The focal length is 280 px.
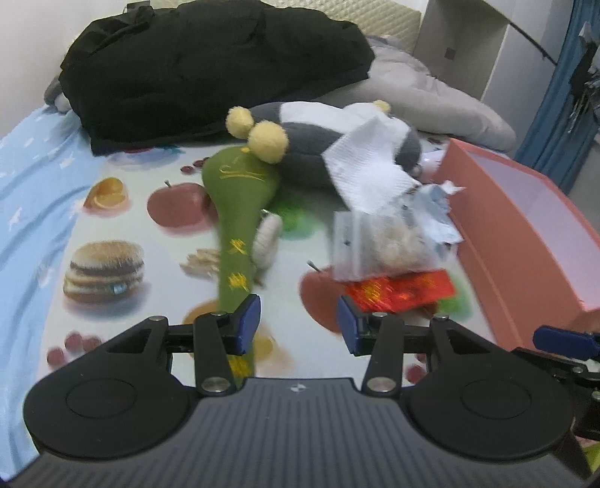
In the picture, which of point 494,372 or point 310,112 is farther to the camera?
point 310,112

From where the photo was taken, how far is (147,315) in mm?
216

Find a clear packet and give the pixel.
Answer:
(383, 244)

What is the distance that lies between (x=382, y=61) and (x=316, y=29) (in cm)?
81.6

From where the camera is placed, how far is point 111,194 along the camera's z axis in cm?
31.5

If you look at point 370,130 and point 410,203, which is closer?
point 410,203

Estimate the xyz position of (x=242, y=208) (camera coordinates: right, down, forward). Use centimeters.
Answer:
(-6.0, -2.9, 28.8)

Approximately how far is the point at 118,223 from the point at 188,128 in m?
0.216

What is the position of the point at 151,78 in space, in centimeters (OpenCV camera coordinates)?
(-24.1, -25.8, 35.9)

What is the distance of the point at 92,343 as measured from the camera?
179 mm

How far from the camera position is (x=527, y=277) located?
0.748ft

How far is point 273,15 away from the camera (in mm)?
448

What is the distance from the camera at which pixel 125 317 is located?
208 mm

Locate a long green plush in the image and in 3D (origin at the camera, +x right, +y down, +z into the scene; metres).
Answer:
(236,225), at (-0.061, -0.010, 0.270)

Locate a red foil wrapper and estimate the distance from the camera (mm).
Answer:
(401,291), 254 mm

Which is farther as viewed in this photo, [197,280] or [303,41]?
[303,41]

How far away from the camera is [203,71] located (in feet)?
1.290

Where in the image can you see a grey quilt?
(431, 94)

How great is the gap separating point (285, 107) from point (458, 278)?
13.27 inches

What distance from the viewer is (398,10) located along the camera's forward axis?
1.362 meters

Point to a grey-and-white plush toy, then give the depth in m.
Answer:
(308, 150), 0.314 m

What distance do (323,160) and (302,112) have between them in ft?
0.308

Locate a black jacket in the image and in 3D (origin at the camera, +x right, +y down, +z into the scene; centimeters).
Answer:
(210, 64), at (-15.2, -29.4, 39.9)
